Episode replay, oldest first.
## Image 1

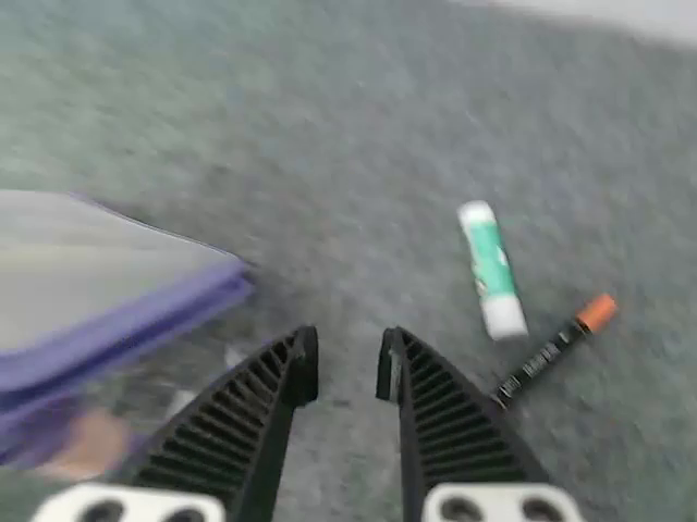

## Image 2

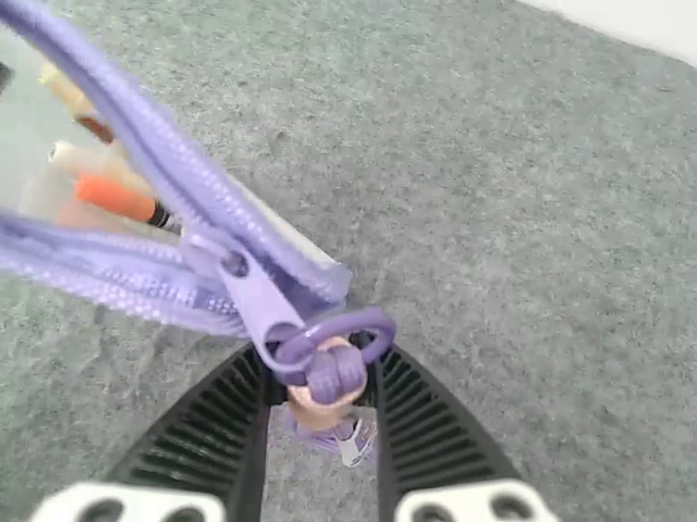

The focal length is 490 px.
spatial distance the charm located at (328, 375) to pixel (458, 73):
33 centimetres
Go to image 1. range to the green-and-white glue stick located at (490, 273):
28 centimetres
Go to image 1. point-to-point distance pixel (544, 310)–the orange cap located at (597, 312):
3 centimetres
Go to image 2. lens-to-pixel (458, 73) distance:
37 centimetres
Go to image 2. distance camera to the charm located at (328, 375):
11 centimetres
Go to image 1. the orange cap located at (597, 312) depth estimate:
28 centimetres
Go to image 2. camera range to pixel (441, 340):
28 centimetres
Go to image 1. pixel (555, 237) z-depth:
31 centimetres
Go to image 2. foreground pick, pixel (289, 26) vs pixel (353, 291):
Pixel (353, 291)
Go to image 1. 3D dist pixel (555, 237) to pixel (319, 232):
15 centimetres
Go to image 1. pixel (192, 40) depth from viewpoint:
37 centimetres
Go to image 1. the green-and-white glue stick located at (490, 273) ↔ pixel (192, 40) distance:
28 centimetres
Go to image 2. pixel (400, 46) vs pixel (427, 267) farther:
Pixel (400, 46)
